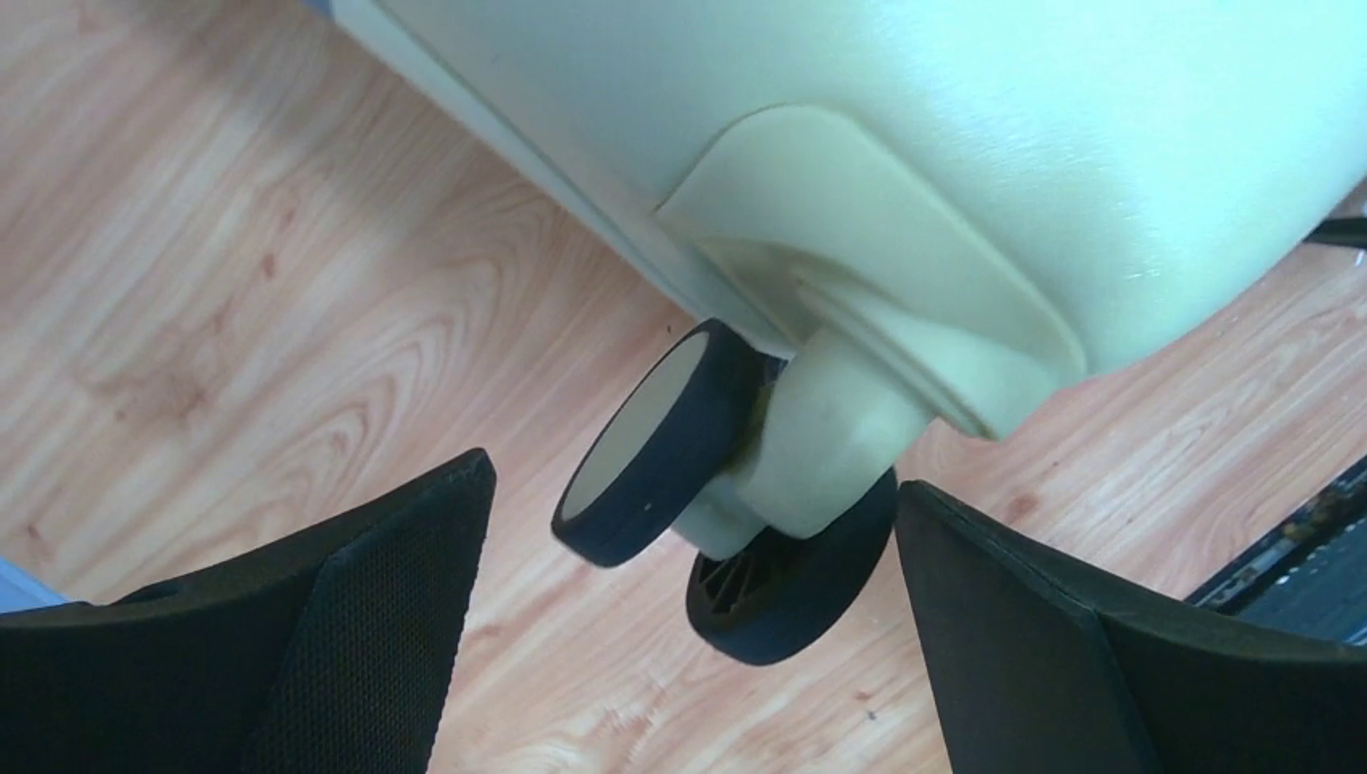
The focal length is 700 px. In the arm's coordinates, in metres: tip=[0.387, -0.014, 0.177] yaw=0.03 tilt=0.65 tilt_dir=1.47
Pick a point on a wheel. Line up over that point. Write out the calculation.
Wheel: at (671, 436)
Spot straight below the gripper: (692, 480)
Error right in the picture ~ -0.005 m
Error up in the picture ~ 0.018 m
Picture right, in the arm's axes = (cos(yaw), sin(yaw)) = (cos(0.03), sin(0.03)) = (1.000, 0.030)
Picture up, in the arm's axes = (-sin(yaw), cos(yaw)) = (-0.030, 1.000)
Move = error right * picture right + error up * picture up = -0.005 * (1.000, 0.030) + 0.018 * (-0.030, 1.000) = (-0.006, 0.018) m
Goal = tip + move = (0.387, -0.014) + (-0.006, 0.018) = (0.381, 0.004) m
Length of the move = sqrt((-0.006)**2 + 0.018**2) = 0.019 m
Already lined up (within 0.02 m)? 0.019 < 0.02, so yes
